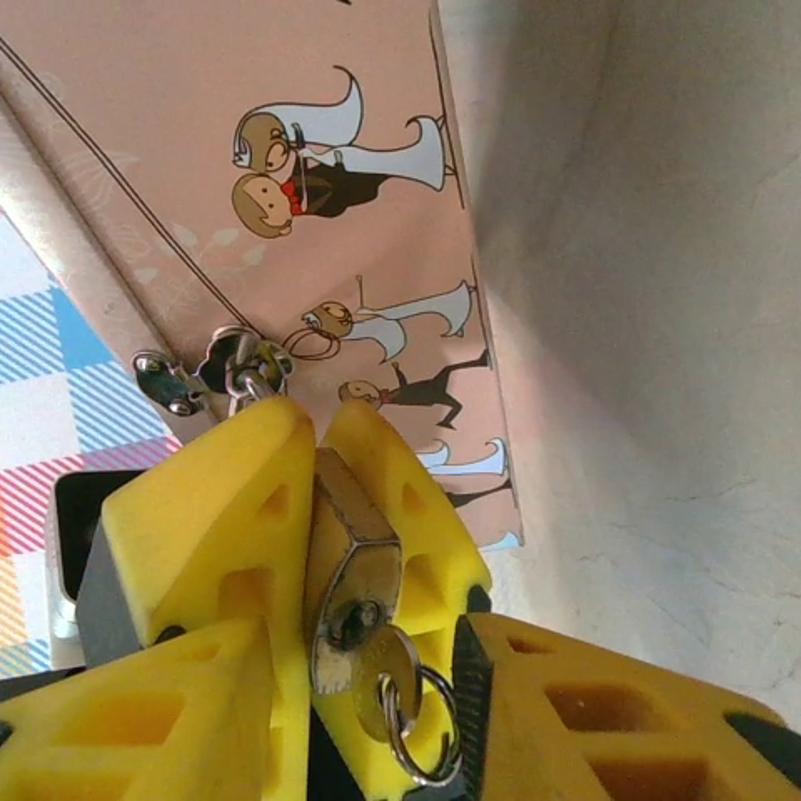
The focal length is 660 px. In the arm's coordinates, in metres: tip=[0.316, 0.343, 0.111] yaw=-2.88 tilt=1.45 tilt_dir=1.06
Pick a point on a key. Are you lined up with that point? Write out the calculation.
Key: pixel (381, 683)
Going straight down, the gripper lands at: (361, 650)
Offset right in the image ≈ 0.006 m
Offset up in the image ≈ -0.006 m
Image right, in the arm's axes = (cos(yaw), sin(yaw)) = (cos(-2.88), sin(-2.88)) = (-0.966, -0.259)
Image up, in the arm's axes = (-sin(yaw), cos(yaw)) = (0.259, -0.966)
Move = offset right × image right + offset up × image up = 0.006 × (-0.966, -0.259) + (-0.006) × (0.259, -0.966) = (-0.007, 0.004) m
New position = tip + move = (0.316, 0.343) + (-0.007, 0.004) = (0.309, 0.347) m
Distance to move = √((-0.007)² + 0.004²) = 0.008 m
Lined up (within 0.02 m)? 0.008 < 0.02, so yes
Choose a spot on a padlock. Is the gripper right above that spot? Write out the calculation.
Padlock: pixel (356, 574)
Going straight down, the gripper lands at: (361, 650)
Offset right in the image ≈ -0.010 m
Offset up in the image ≈ 0.005 m
Image right, in the arm's axes = (cos(yaw), sin(yaw)) = (cos(-2.88), sin(-2.88)) = (-0.966, -0.259)
Image up, in the arm's axes = (-sin(yaw), cos(yaw)) = (0.259, -0.966)
Move = offset right × image right + offset up × image up = -0.010 × (-0.966, -0.259) + 0.005 × (0.259, -0.966) = (0.011, -0.002) m
New position = tip + move = (0.316, 0.343) + (0.011, -0.002) = (0.327, 0.341) m
Distance to move = √(0.011² + (-0.002)²) = 0.011 m
Lined up (within 0.02 m)? 0.011 < 0.02, so yes
